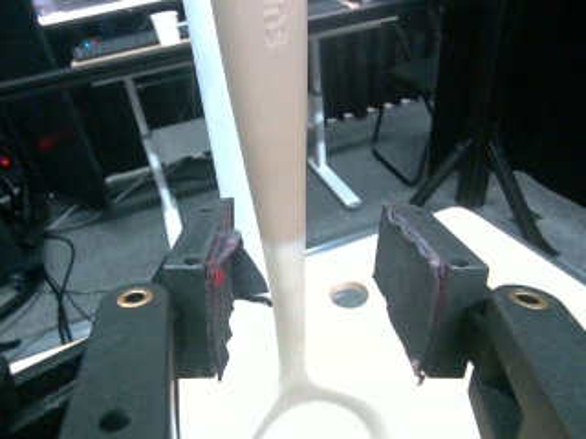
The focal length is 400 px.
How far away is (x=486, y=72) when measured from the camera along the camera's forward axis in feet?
4.220

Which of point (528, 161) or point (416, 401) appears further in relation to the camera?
point (528, 161)

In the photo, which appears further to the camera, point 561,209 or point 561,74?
point 561,209

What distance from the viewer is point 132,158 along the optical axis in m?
1.951

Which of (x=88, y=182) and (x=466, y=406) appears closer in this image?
(x=466, y=406)

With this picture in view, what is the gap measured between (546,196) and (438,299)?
1.862m

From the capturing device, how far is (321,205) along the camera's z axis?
1723 mm

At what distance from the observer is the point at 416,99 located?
8.382ft

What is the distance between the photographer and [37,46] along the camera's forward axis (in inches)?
48.36

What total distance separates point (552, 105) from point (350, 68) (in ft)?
3.790

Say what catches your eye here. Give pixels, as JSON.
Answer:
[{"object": "pole", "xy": [268, 117]}]

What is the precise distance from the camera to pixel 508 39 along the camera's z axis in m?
1.223

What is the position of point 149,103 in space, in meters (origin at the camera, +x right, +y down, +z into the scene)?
(-0.579, -0.468, 1.558)

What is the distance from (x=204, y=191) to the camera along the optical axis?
181.4cm

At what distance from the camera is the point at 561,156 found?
136.3cm

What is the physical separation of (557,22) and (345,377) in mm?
1308

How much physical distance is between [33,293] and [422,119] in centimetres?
210.1

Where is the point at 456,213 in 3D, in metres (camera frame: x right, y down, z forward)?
(0.248, -0.010, 0.617)
